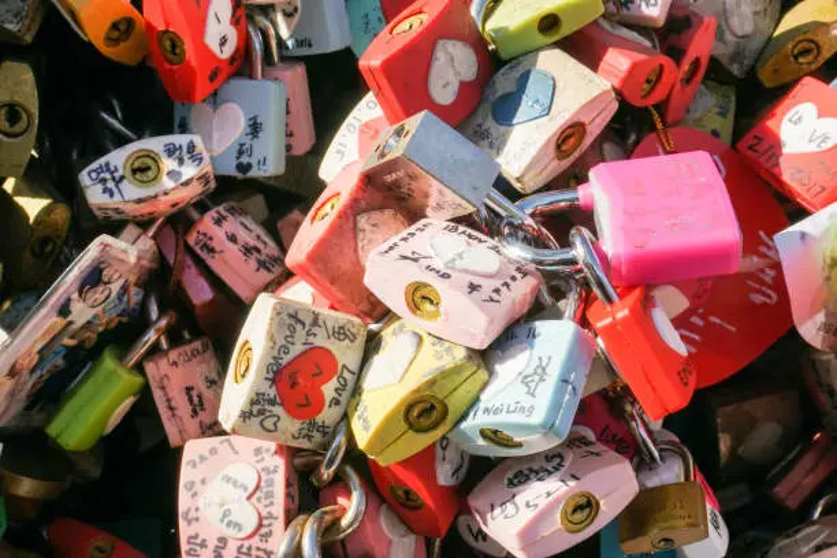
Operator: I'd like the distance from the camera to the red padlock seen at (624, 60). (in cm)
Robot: around 51.0cm
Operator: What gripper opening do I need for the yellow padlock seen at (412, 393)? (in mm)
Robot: around 42mm
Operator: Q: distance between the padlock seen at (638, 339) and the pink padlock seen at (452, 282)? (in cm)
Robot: around 5.7cm
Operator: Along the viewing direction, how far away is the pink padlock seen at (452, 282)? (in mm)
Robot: around 462mm
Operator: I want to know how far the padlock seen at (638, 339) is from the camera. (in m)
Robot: around 0.463m
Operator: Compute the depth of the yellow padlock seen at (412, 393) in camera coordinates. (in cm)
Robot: around 46.1cm
